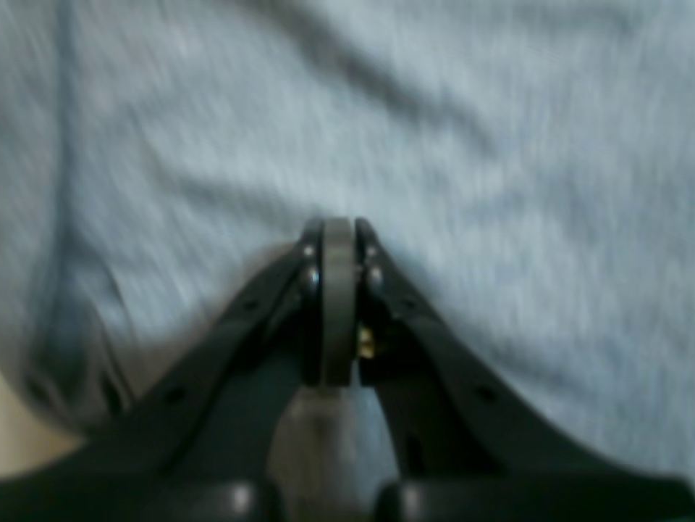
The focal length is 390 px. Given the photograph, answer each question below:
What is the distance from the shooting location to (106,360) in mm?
129

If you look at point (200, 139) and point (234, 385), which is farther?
point (200, 139)

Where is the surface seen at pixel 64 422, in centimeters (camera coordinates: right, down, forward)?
(-9.3, 5.3, 12.4)

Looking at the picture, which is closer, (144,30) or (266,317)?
(266,317)

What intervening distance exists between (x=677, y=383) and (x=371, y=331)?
0.360 feet

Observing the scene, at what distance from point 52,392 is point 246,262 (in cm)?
7.6

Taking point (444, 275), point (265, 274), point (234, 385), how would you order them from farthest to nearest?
1. point (444, 275)
2. point (265, 274)
3. point (234, 385)

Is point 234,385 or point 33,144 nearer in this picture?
point 234,385

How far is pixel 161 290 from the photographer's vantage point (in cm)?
13.1

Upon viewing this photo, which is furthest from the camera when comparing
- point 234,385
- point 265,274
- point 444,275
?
point 444,275

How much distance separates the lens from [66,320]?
0.129m

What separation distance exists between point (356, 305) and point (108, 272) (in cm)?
9.2

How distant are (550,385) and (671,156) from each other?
0.087 meters

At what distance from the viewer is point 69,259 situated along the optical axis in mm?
133

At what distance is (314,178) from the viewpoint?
13.8 centimetres

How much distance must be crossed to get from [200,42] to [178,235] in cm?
6.9

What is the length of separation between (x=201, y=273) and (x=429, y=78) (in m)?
0.103

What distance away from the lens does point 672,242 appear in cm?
13.3

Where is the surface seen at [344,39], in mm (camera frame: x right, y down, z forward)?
(-1, -77, 137)

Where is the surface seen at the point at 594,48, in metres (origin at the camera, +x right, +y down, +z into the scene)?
(0.086, -0.074, 0.139)

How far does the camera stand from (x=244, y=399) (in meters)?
0.072

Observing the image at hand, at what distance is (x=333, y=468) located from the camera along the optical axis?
118 millimetres

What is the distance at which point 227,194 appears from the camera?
134mm
